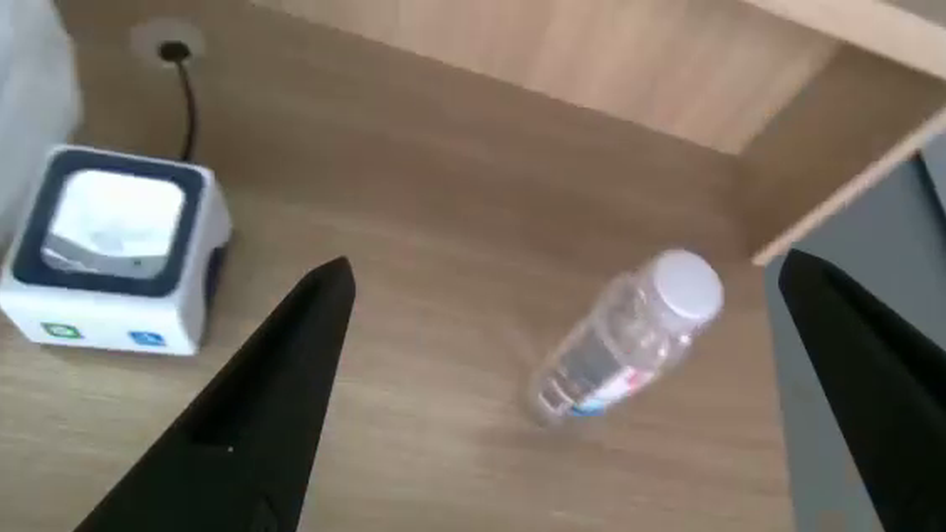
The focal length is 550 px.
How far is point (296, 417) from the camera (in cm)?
8.8
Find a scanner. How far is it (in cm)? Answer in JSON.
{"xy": [111, 252], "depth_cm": 31.9}
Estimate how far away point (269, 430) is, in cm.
7.8
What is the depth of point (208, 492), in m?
0.067
